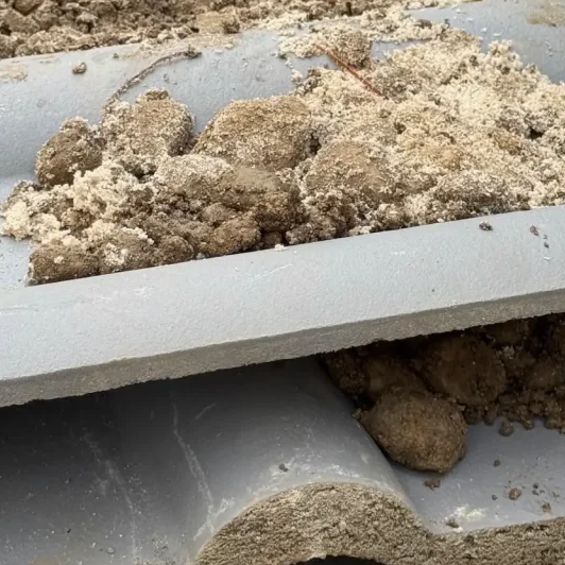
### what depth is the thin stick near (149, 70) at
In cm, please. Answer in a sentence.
Looking through the camera, the thin stick near (149, 70) is about 69.7 cm away.

